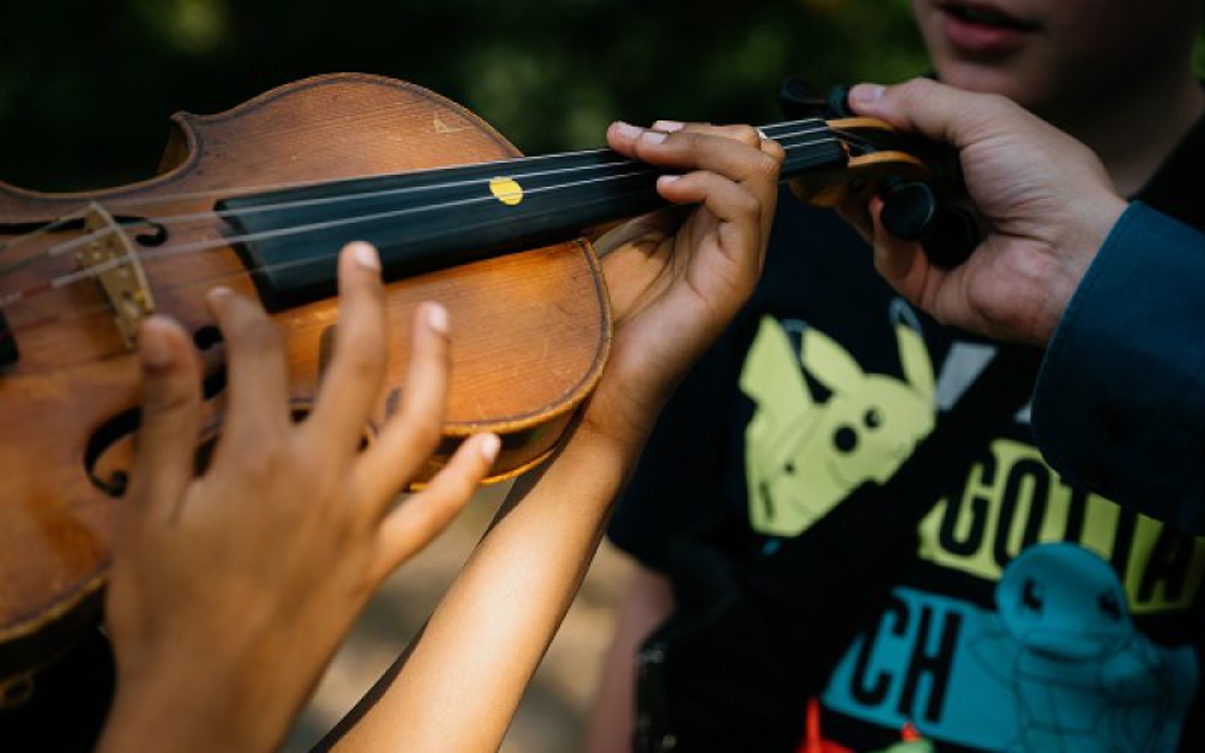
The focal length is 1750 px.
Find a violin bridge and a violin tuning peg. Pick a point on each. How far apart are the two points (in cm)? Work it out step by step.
Violin bridge: at (116, 271), depth ≈ 42.7 cm
Violin tuning peg: at (928, 222), depth ≈ 54.4 cm
Difference in the image plane ≈ 22.2 cm
Depth difference = 54.4 - 42.7 = 11.7 cm
Straight-line distance = sqrt(difference in the image plane^2 + depth difference^2) = sqrt(22.2^2 + 11.7^2) = 25.1 cm
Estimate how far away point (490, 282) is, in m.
0.484
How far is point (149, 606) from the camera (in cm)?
39.0
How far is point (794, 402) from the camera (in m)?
0.596
